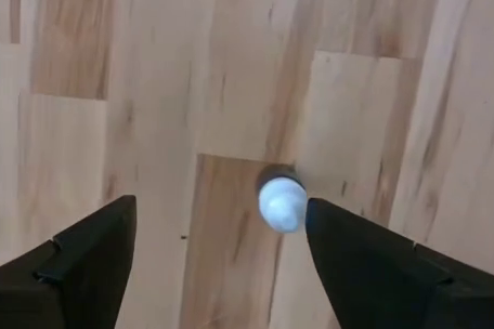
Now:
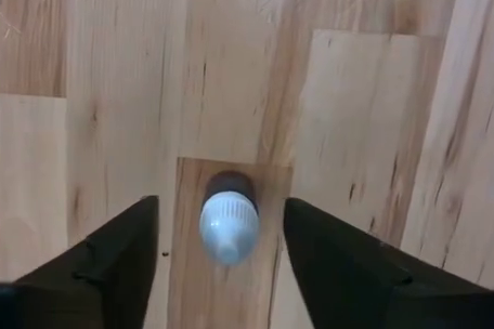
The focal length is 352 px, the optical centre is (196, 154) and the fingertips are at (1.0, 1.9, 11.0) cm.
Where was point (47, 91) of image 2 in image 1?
[91, 95]
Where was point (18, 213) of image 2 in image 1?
[60, 196]
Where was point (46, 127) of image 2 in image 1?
[88, 125]
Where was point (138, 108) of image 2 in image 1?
[167, 111]
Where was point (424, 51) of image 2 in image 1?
[405, 71]
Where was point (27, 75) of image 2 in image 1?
[76, 81]
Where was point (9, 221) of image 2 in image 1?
[51, 202]
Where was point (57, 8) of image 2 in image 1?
[105, 27]
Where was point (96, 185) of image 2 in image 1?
[128, 175]
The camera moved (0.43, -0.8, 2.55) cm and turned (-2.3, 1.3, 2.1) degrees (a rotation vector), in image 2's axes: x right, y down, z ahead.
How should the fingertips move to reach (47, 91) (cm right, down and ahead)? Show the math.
Match in image 1: (91, 95)
Lens distortion: small
Without the rotation = (91, 95) rotated by (2.3, -1.3, -2.1) degrees = (79, 84)
Parallax in x = 79 - 47 = 32 px
Pixels from centre = 79 - 196 = -117 px
Depth = (focal length × move right - pixels from centre × move ahead) / parallax = (352 × 0.43 - (-117) × 2.55) / 32 = (151.36 - (-298.35)) / 32 = 449.71 / 32 = 14.1 cm
Right of the camera = (x - centre x) × depth / focal length = (47 - 196) × 14.1 / 352 = -6.0 cm
Down from the camera = (y - centre y) × depth / focal length = (91 - 154) × 14.1 / 352 = -2.5 cm
Offset = (right, down, depth) - fingertips = (-6.0, -2.5, 14.1) - (1.0, 1.9, 11.0) = (-7.0, -4.4, 3.1) cm
Between the fingers? no
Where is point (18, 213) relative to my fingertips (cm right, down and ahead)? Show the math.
Match in image 1: (60, 196)
Lens distortion: small
Without the rotation = (60, 196) rotated by (2.3, -1.3, -2.1) degrees = (53, 187)
Parallax in x = 53 - 18 = 35 px
Pixels from centre = 53 - 196 = -143 px
Depth = (focal length × move right - pixels from centre × move ahead) / parallax = (352 × 0.43 - (-143) × 2.55) / 35 = (151.36 - (-364.65)) / 35 = 516.01 / 35 = 14.7 cm
Right of the camera = (x - centre x) × depth / focal length = (18 - 196) × 14.7 / 352 = -7.4 cm
Down from the camera = (y - centre y) × depth / focal length = (213 - 154) × 14.7 / 352 = 2.5 cm
Offset = (right, down, depth) - fingertips = (-7.4, 2.5, 14.7) - (1.0, 1.9, 11.0) = (-8.4, 0.6, 3.7) cm
Between the fingers? no
